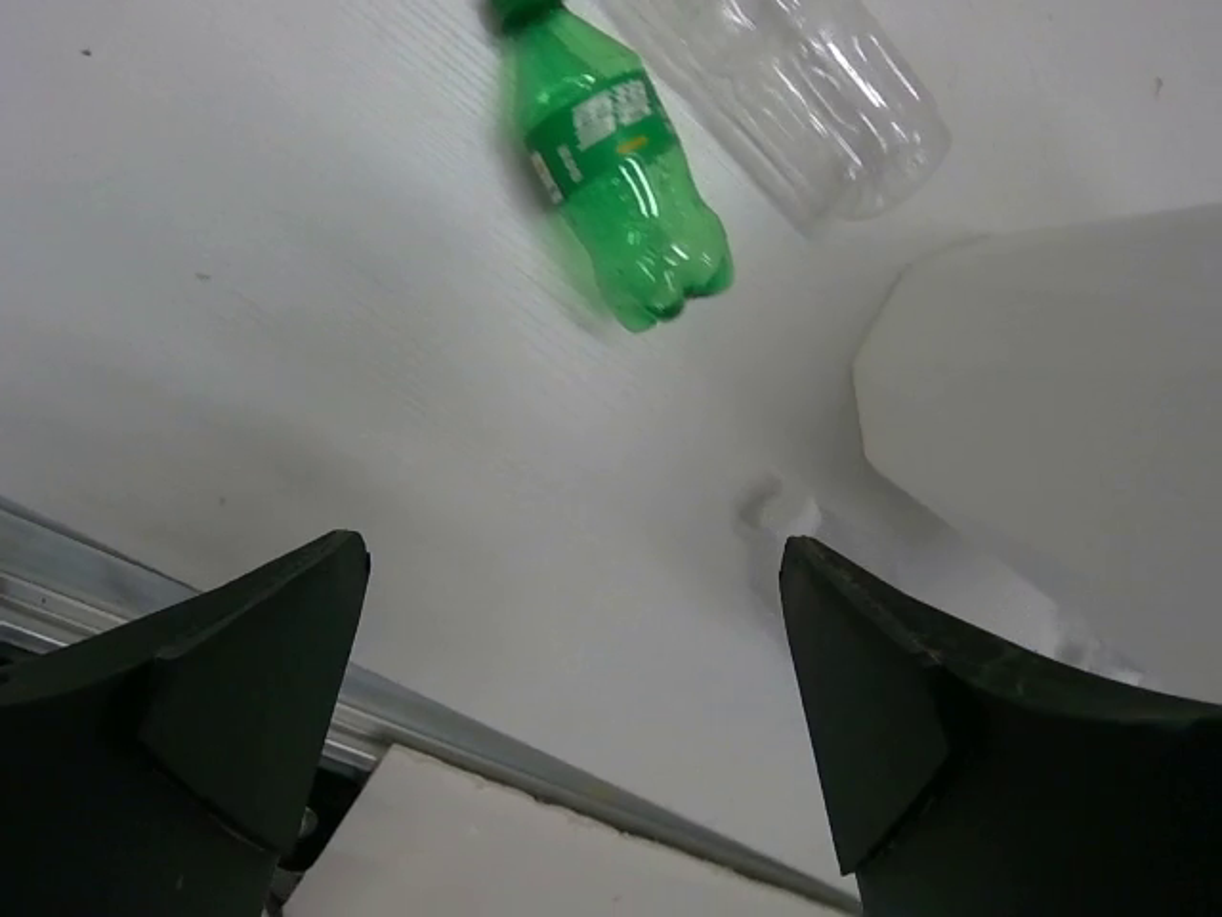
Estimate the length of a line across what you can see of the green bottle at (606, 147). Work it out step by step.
Actual span ≈ 5.9 cm
Endpoints: (540, 180), (667, 118)
Span in pixels = √((667 − 540)² + (180 − 118)²) = 141 px
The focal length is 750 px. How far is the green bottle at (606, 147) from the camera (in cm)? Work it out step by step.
Distance from the camera = focal length × actual span ÷ span in pixels = 750 × 5.9 ÷ 141 = 31.4 cm
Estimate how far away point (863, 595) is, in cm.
10.8
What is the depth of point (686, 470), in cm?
42.3
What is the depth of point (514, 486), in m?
0.40
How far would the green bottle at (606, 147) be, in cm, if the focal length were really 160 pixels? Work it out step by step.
Distance from the camera = focal length × actual span ÷ span in pixels = 160 × 5.9 ÷ 141 = 6.7 cm
